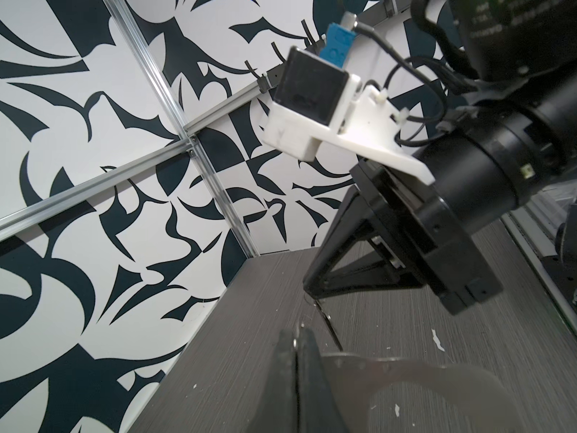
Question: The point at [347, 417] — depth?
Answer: 33.2 centimeters

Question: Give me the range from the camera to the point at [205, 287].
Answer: 74.7 centimeters

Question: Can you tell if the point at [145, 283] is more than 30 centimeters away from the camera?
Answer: yes

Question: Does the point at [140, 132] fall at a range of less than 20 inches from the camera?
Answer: no

